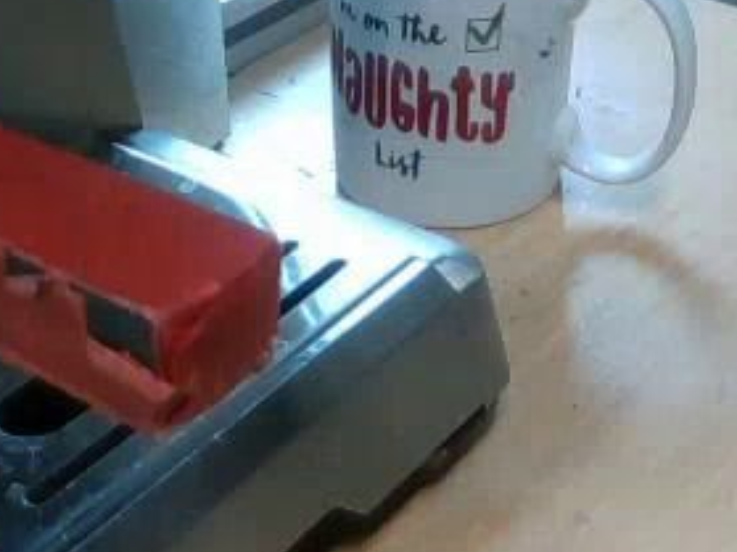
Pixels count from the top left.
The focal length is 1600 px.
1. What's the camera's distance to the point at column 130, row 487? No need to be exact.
It's about 35cm away.
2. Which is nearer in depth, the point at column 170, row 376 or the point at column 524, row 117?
The point at column 170, row 376 is closer.
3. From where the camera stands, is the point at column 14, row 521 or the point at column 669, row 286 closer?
I'd say the point at column 14, row 521.
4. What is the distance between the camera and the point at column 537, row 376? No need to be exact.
The camera is 47cm from the point at column 537, row 376.
